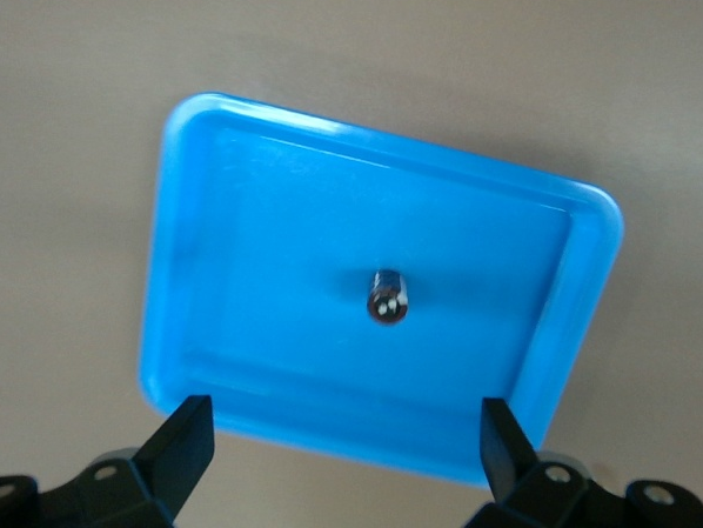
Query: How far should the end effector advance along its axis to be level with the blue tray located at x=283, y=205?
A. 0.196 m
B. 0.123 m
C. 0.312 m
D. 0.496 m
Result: A. 0.196 m
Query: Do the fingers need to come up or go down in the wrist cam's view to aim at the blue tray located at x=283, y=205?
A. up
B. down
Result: A. up
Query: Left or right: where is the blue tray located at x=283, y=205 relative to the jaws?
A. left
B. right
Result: A. left
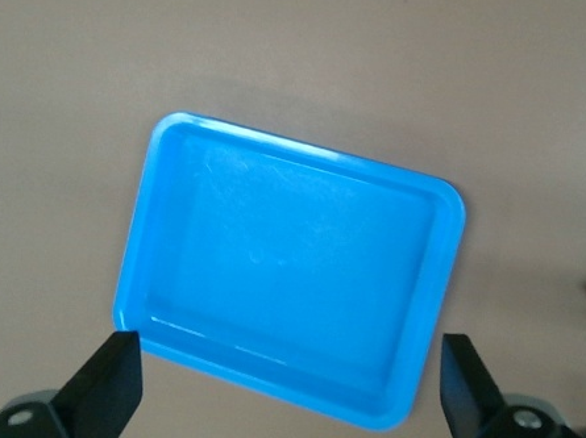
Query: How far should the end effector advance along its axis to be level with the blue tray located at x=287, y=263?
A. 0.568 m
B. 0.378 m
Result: B. 0.378 m
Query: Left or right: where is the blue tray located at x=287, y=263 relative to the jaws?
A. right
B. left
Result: B. left
